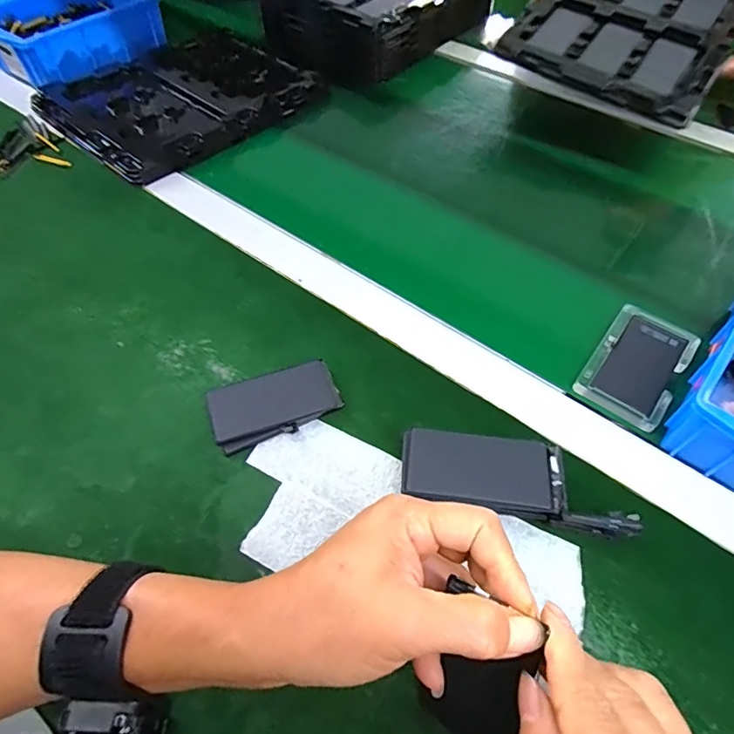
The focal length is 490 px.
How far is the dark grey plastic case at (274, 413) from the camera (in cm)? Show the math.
Opposite edges: (211, 426), (333, 380)
True span ~ 9.2 cm
Span in pixels = sqrt((333 - 211)**2 + (426 - 380)**2) = 130 px
Depth = focal length * true span / span in pixels = 490 * 9.2 / 130 = 34.7 cm
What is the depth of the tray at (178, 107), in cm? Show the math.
Opposite edges: (32, 107), (326, 88)
True span ~ 34.8 cm
Span in pixels = sqrt((326 - 32)**2 + (107 - 88)**2) = 295 px
Depth = focal length * true span / span in pixels = 490 * 34.8 / 295 = 57.8 cm
